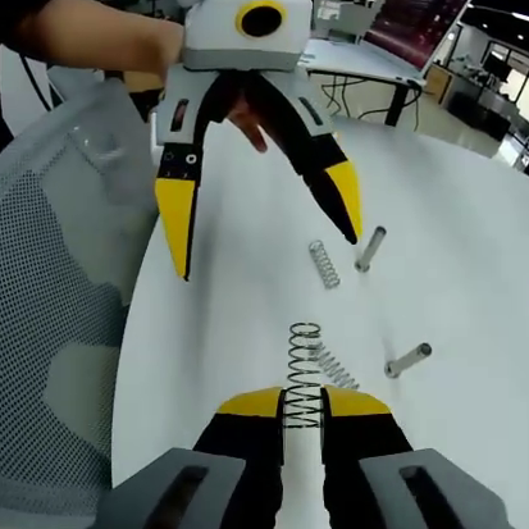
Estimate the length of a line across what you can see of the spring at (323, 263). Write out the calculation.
Actual span: about 5.4 cm
Opposite edges: (313, 241), (334, 287)
Apparent span = sqrt((334 - 313)^2 + (287 - 241)^2) = 51 px
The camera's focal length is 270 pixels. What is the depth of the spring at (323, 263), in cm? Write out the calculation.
Depth = focal length * actual span / apparent span = 270 * 5.4 / 51 = 28.6 cm
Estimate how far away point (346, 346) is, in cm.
23.1
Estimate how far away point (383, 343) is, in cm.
23.6
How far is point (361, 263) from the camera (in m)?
0.278
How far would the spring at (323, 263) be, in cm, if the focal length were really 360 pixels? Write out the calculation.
Depth = focal length * actual span / apparent span = 360 * 5.4 / 51 = 38.1 cm
